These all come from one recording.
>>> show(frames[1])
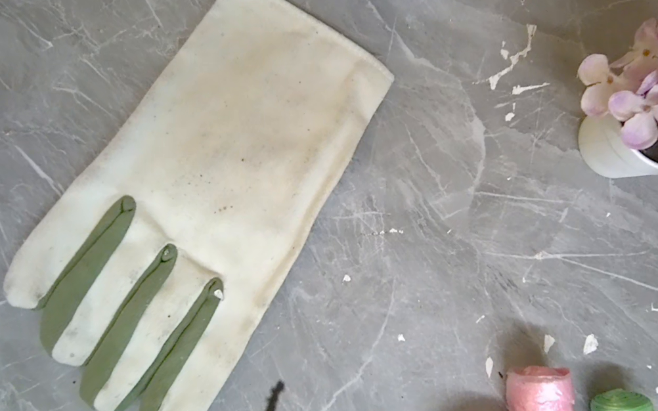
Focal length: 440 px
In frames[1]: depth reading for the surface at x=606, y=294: 278 mm
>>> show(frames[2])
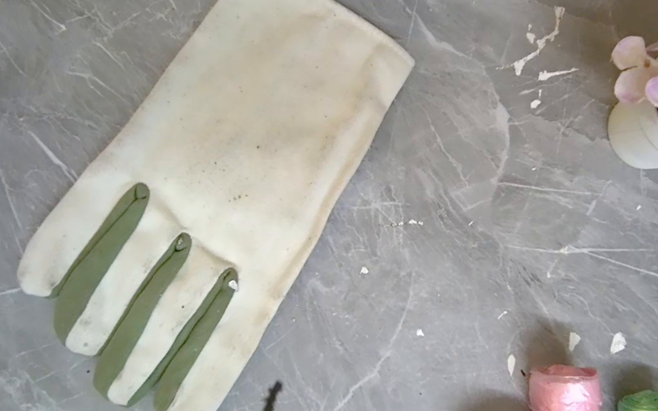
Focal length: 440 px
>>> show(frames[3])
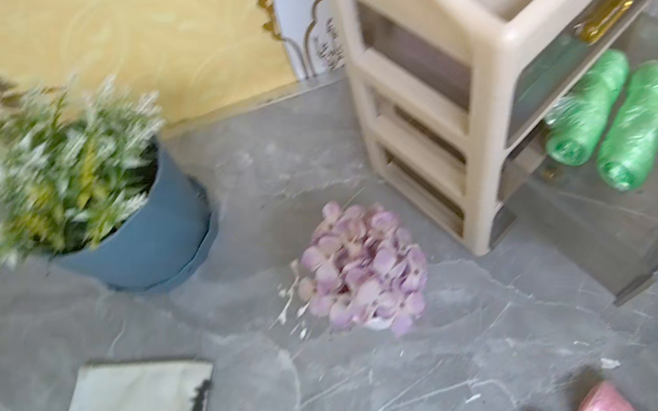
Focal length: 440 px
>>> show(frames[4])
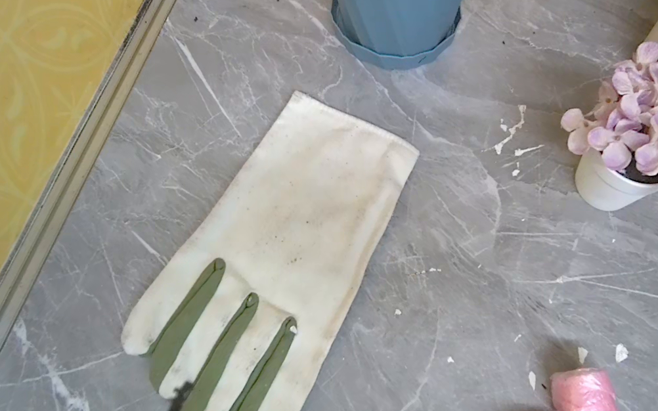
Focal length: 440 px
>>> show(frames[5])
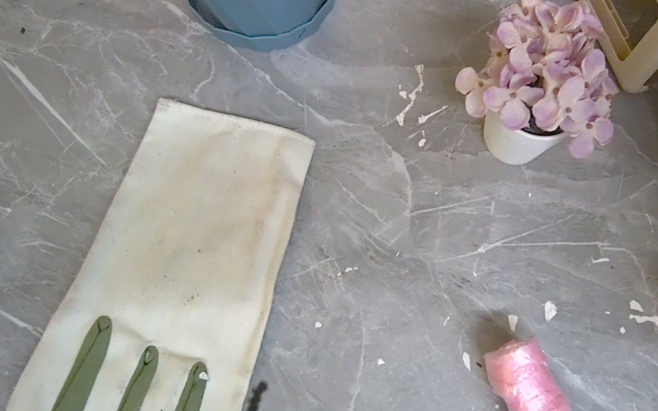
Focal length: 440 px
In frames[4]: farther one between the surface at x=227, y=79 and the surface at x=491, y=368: The surface at x=227, y=79
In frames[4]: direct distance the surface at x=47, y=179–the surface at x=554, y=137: 472 mm
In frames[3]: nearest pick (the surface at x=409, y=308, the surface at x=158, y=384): The surface at x=409, y=308
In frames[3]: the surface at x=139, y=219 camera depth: 378 mm
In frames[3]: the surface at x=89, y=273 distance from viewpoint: 409 mm
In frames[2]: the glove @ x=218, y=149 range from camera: 281 mm
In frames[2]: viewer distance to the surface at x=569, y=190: 275 mm
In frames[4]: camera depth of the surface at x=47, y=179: 451 mm
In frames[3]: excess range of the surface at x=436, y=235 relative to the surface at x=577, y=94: 110 mm
